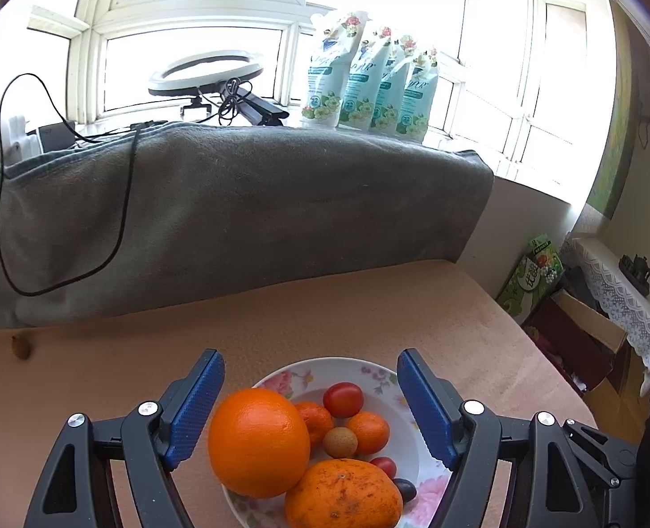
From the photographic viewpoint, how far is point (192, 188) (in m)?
0.21

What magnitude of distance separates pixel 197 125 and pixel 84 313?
0.731 feet

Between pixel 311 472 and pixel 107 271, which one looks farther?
pixel 107 271

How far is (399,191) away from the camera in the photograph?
31.8 cm

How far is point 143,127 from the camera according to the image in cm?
19.3

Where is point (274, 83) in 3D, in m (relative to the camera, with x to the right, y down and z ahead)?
(-0.174, -0.664, 0.835)

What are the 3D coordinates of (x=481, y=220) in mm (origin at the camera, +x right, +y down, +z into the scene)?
(297, -85, 458)

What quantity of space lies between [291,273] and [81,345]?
0.872 ft

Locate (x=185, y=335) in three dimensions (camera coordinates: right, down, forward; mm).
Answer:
(-144, 73, 251)

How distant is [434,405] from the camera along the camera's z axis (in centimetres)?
7.6

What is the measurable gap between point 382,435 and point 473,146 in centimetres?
166.6

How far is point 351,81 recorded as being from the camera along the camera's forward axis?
40.3 cm

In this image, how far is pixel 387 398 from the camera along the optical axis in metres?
0.22

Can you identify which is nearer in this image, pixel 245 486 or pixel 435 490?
pixel 245 486

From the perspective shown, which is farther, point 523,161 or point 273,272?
point 523,161

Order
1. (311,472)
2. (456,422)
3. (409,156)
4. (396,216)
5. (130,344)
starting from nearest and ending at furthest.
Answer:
1. (456,422)
2. (311,472)
3. (130,344)
4. (409,156)
5. (396,216)

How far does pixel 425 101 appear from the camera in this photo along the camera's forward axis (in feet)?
1.43

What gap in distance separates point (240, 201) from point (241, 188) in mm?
12

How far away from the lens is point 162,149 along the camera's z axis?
0.19m

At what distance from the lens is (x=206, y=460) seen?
159 mm

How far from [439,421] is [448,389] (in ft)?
0.05

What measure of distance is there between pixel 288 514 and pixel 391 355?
0.658 feet

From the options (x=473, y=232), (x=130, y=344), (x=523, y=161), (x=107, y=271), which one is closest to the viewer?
(x=107, y=271)
